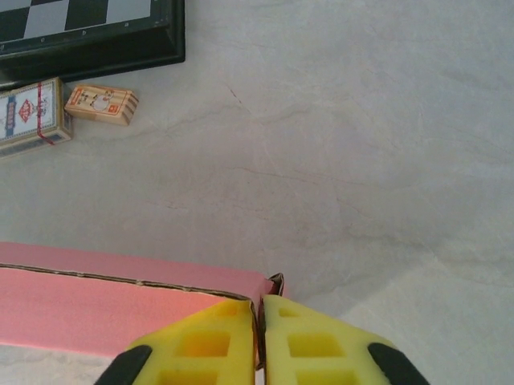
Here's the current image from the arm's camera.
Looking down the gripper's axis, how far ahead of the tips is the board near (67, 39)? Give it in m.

0.240 meters

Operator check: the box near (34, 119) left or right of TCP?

Left

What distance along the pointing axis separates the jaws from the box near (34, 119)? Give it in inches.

8.3 inches

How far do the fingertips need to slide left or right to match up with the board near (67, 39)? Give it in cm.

Left 16.8 centimeters

